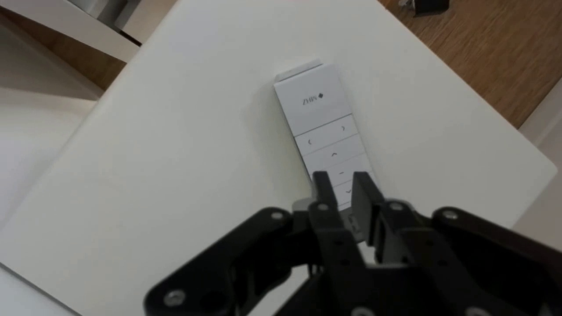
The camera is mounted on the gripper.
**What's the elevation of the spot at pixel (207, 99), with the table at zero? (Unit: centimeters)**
0.0

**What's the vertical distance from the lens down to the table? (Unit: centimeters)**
22.7

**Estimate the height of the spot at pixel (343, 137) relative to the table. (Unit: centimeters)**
1.6

